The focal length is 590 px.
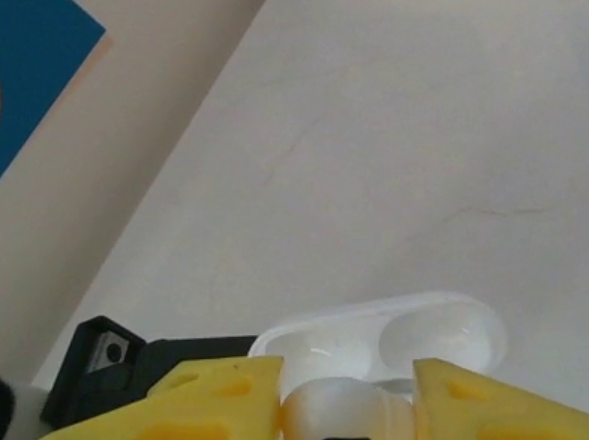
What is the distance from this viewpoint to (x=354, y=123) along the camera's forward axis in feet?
1.904

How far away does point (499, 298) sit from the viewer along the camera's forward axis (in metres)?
0.413

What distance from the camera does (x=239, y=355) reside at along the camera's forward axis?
163 millimetres

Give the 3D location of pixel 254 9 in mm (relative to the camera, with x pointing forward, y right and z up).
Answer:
(855, -59, 311)

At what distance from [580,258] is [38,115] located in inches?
22.74

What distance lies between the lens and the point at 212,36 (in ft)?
2.669

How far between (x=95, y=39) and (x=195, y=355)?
24.54 inches

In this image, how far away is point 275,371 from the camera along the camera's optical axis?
8.7 centimetres

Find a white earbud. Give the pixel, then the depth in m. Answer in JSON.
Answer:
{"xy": [334, 430], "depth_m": 0.081}

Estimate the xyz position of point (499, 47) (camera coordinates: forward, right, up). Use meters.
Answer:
(0.522, 0.191, 0.160)

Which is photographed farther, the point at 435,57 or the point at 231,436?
the point at 435,57

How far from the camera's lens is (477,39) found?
543 mm

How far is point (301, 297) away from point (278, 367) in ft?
1.407

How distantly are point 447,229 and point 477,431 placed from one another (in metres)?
0.408

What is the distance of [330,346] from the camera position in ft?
0.458

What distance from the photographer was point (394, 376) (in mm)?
136

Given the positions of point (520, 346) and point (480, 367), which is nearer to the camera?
point (480, 367)

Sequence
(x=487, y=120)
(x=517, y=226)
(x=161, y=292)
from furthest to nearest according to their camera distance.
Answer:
1. (x=161, y=292)
2. (x=487, y=120)
3. (x=517, y=226)
